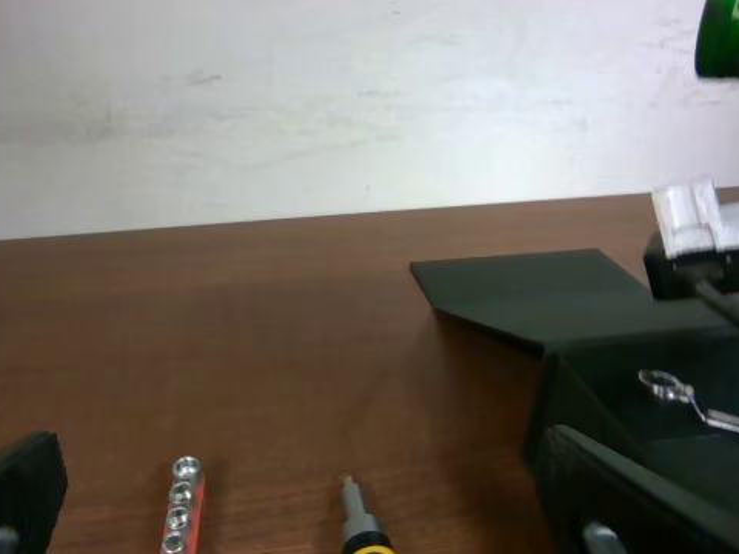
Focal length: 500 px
Camera frame vertical offset sign from the gripper's centerline for the screwdriver = down
the screwdriver side-to-side offset from the fingertips (cm; count right as positive) = 2.7
the screwdriver depth along approach from the gripper tips (cm) = 9.3
